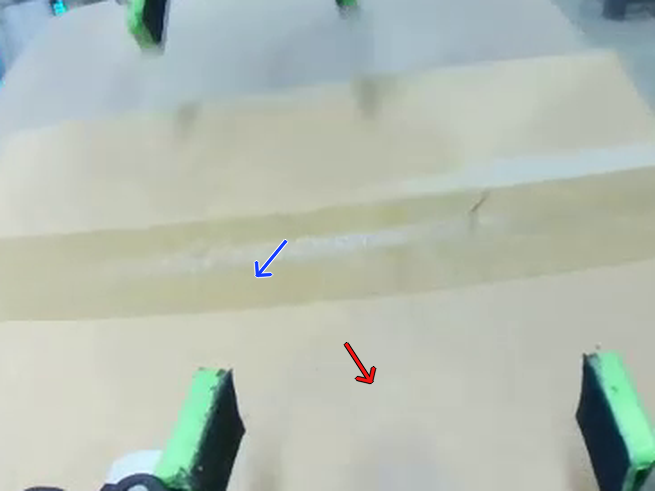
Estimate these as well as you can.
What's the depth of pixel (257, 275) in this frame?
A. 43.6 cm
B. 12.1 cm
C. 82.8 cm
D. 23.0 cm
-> D. 23.0 cm
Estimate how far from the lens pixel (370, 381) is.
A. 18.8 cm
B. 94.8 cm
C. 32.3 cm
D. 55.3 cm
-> A. 18.8 cm
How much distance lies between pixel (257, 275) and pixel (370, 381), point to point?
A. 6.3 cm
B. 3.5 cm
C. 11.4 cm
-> A. 6.3 cm
